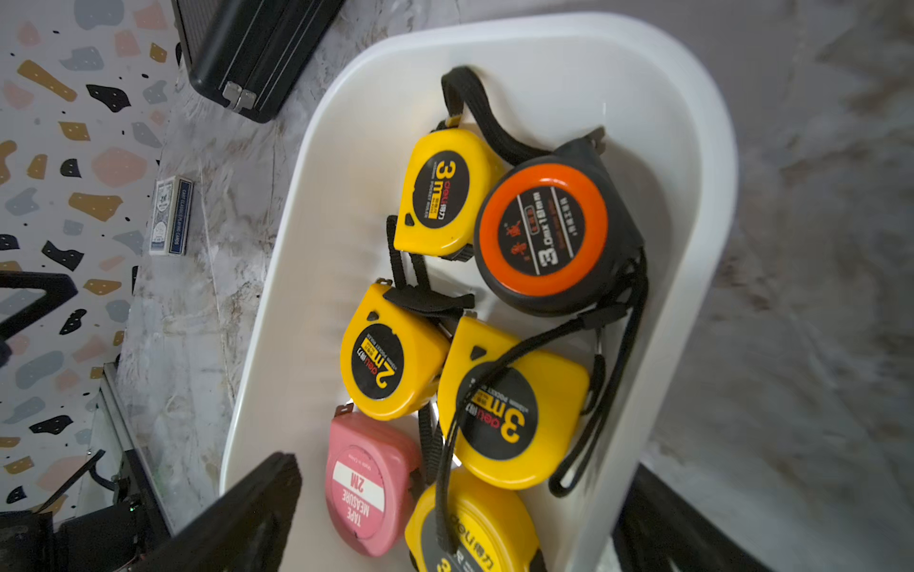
The estimated width of the yellow tape measure seen at [395, 348] is 0.054 m.
The black case is at a depth of 0.238 m.
